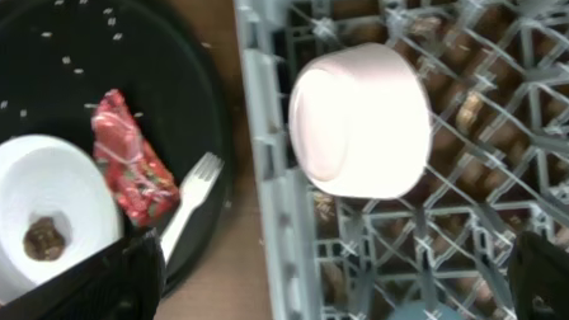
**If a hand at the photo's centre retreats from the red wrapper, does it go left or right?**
right

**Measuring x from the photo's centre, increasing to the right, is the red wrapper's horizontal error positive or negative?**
negative

